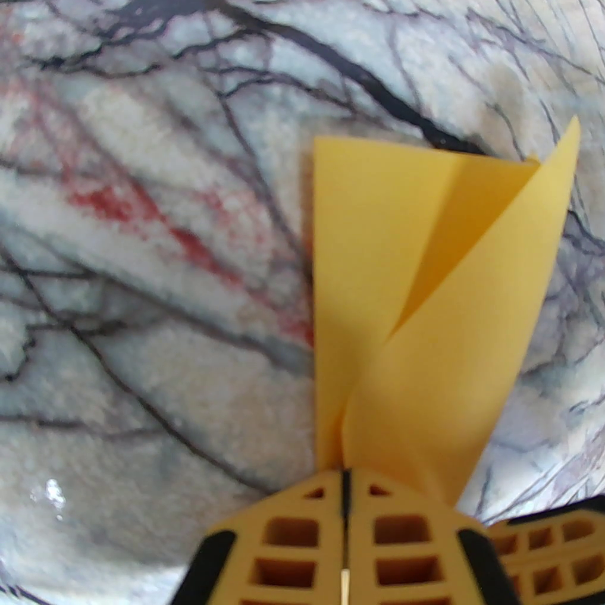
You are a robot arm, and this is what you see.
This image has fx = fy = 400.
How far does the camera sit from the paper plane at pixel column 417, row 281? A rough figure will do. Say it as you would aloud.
ninety-two millimetres
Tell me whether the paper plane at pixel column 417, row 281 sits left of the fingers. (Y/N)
N
